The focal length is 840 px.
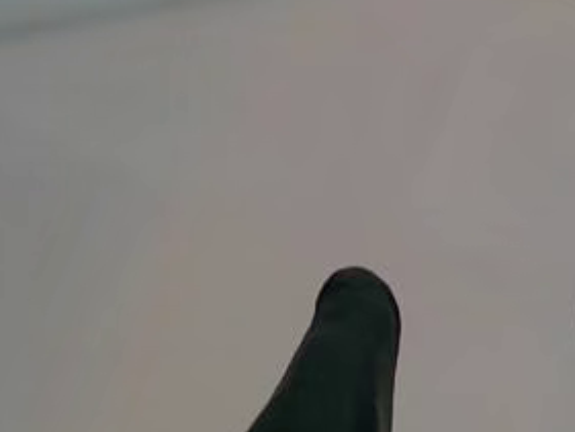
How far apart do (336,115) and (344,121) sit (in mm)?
14

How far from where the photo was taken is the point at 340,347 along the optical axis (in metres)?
0.086

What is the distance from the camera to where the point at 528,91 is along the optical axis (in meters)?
0.864

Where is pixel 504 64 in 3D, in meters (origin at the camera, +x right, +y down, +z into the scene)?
(0.241, -0.169, 0.905)

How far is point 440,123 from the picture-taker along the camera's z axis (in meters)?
0.824

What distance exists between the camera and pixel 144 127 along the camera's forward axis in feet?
2.764

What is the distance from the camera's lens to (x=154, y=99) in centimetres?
88.0

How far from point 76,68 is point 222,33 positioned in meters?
0.163

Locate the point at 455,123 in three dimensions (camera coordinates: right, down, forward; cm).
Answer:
(16.8, -9.2, 82.3)

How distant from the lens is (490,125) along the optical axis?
2.685 ft

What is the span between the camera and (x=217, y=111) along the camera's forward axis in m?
0.855

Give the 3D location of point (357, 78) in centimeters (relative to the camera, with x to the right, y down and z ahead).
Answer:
(7.4, -14.7, 89.1)

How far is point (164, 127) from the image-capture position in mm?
840

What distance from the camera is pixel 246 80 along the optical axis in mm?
895
